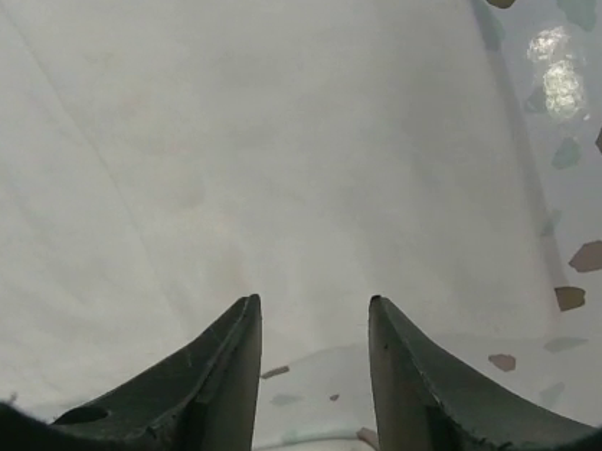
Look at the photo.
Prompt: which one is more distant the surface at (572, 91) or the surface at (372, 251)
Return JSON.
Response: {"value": "surface at (372, 251)"}

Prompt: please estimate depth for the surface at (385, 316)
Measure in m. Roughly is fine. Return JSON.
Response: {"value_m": 0.12}

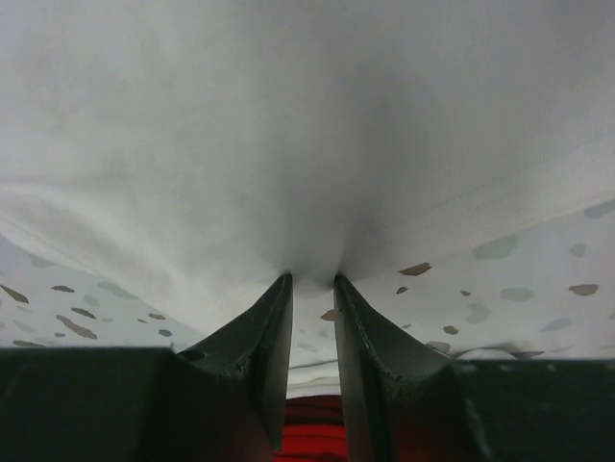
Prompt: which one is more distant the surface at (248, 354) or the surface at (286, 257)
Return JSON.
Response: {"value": "surface at (286, 257)"}

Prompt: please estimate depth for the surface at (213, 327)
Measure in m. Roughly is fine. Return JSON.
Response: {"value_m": 0.19}

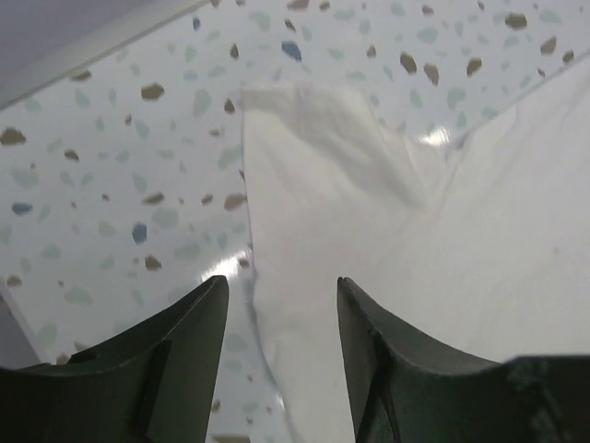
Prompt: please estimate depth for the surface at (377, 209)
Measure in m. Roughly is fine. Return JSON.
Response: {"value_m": 0.30}

